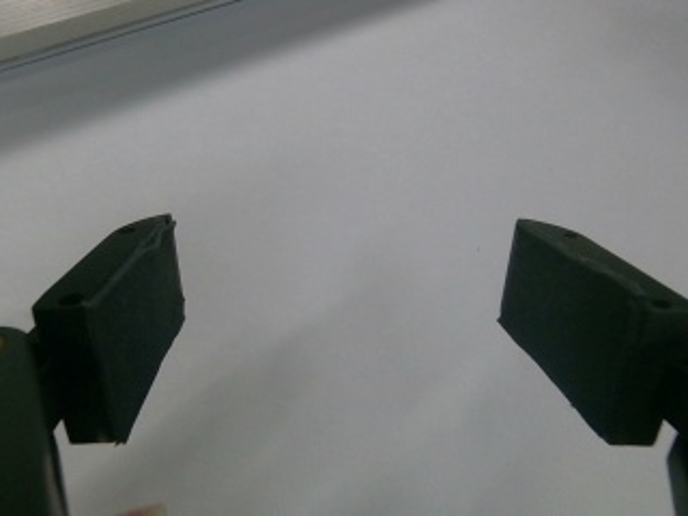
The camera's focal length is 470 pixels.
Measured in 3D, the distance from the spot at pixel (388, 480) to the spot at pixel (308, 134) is 13.7 cm.
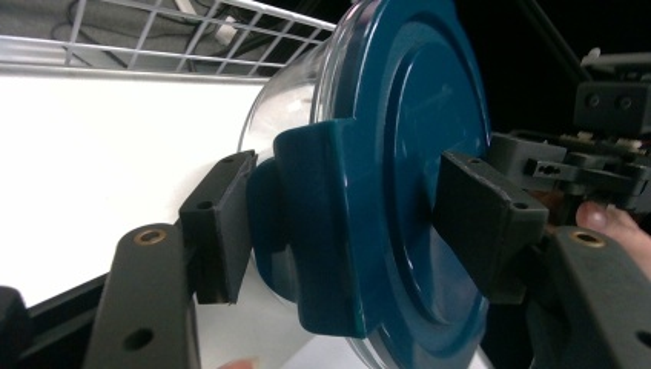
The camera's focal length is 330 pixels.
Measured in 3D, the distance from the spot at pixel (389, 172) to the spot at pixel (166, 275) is 6.2 cm.
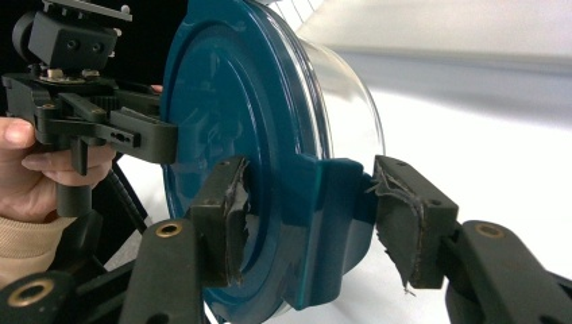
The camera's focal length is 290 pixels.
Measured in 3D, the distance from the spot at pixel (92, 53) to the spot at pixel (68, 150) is 7.4 cm.
